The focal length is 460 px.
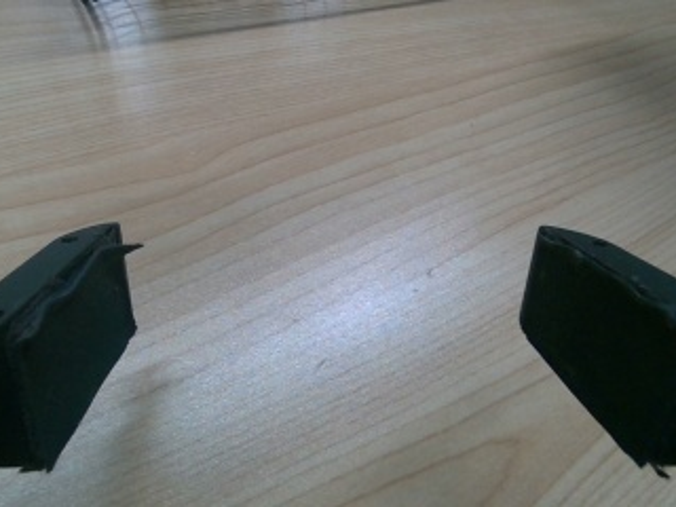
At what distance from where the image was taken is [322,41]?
0.217 metres

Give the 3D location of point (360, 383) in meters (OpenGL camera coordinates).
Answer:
(0.006, -0.036, -0.129)

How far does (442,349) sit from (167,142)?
118 mm

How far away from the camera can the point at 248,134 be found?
17.3cm

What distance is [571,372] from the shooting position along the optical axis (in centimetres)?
9.1

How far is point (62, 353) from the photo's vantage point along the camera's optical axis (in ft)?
0.227

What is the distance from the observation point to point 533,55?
0.251 meters

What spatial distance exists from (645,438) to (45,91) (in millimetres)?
201

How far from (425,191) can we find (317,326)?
2.85 inches

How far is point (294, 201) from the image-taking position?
0.160 meters

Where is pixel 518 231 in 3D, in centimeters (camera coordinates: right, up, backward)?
(6.6, 0.8, -17.6)

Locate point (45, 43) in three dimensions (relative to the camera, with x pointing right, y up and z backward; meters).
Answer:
(-0.120, 0.086, -0.177)

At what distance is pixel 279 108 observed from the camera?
18.5cm

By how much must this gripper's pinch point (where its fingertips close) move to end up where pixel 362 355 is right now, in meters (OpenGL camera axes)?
(0.007, -0.028, -0.022)

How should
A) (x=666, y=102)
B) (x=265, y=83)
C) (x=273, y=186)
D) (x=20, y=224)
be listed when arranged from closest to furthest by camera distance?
1. (x=20, y=224)
2. (x=273, y=186)
3. (x=265, y=83)
4. (x=666, y=102)

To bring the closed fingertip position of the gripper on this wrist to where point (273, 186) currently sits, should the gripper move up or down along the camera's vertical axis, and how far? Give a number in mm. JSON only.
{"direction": "up", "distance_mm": 26}

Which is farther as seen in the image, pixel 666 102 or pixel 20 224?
pixel 666 102

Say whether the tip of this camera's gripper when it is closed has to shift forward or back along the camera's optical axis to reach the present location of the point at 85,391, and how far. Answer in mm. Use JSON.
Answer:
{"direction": "back", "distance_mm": 34}

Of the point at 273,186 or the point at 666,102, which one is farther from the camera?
the point at 666,102

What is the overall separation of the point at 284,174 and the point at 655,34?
0.272 m

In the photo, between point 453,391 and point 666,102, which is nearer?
point 453,391

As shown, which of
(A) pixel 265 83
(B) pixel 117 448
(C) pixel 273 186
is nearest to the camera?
(B) pixel 117 448

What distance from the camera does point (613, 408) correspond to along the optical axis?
0.265 ft

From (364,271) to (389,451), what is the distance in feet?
0.179

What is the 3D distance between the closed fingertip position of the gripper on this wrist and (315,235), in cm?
4.3

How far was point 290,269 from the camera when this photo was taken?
14.4cm

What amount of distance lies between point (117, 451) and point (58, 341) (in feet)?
0.169
